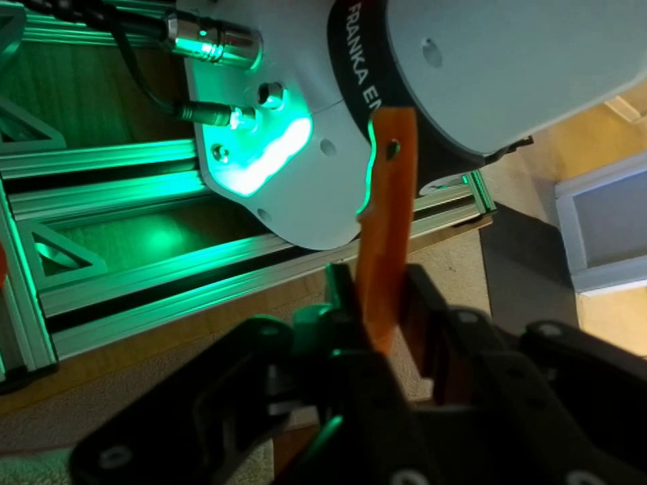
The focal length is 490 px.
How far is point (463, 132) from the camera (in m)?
0.25
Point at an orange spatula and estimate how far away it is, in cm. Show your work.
Position in the image: (389, 202)
Edge pixels: (361, 226), (410, 232)
Apparent size = √((410 - 361)² + (232 - 226)²) = 49 px
Actual size ≈ 1.5 cm
Depth = focal length · actual size / apparent size = 490 · 1.5 / 49 = 15.0 cm
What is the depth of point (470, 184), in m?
0.53
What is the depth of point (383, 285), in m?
0.16
